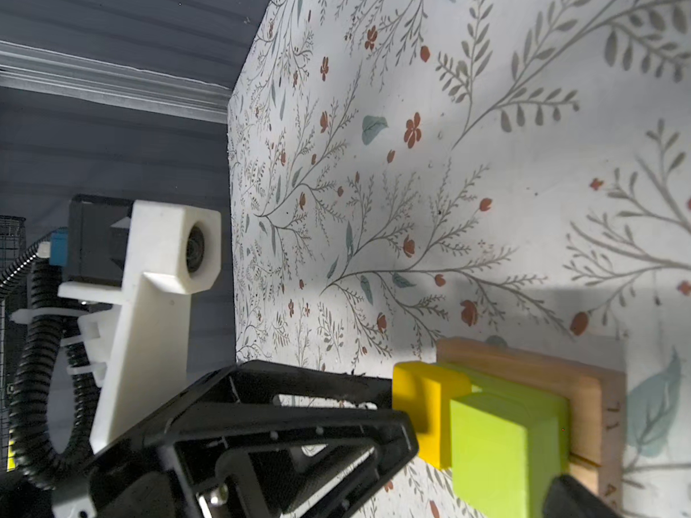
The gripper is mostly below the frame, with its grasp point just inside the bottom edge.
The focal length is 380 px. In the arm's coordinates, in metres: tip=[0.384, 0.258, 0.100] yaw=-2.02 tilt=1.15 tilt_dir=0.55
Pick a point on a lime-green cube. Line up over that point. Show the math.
Lime-green cube: pixel (509, 457)
Going straight down, the gripper lands at: (483, 458)
Offset right in the picture ~ 0.009 m
Offset up in the picture ~ 0.003 m
Picture right, in the arm's axes = (cos(yaw), sin(yaw)) = (cos(-2.02), sin(-2.02)) = (-0.434, -0.901)
Picture up, in the arm's axes = (-sin(yaw), cos(yaw)) = (0.901, -0.434)
Move = offset right * picture right + offset up * picture up = 0.009 * (-0.434, -0.901) + 0.003 * (0.901, -0.434) = (-0.001, -0.009) m
New position = tip + move = (0.384, 0.258) + (-0.001, -0.009) = (0.383, 0.249) m
Length of the move = sqrt((-0.001)**2 + (-0.009)**2) = 0.009 m
Lined up before the move (within 0.02 m)? 0.009 < 0.02, so yes
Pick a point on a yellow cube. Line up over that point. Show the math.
Yellow cube: pixel (425, 386)
Going straight down, the gripper lands at: (483, 458)
Offset right in the picture ~ -0.028 m
Offset up in the picture ~ 0.015 m
Picture right, in the arm's axes = (cos(yaw), sin(yaw)) = (cos(-2.02), sin(-2.02)) = (-0.434, -0.901)
Picture up, in the arm's axes = (-sin(yaw), cos(yaw)) = (0.901, -0.434)
Move = offset right * picture right + offset up * picture up = -0.028 * (-0.434, -0.901) + 0.015 * (0.901, -0.434) = (0.026, 0.019) m
New position = tip + move = (0.384, 0.258) + (0.026, 0.019) = (0.410, 0.277) m
Length of the move = sqrt(0.026**2 + 0.019**2) = 0.032 m
Lined up before the move (within 0.02 m)? 0.032 >= 0.02, so no
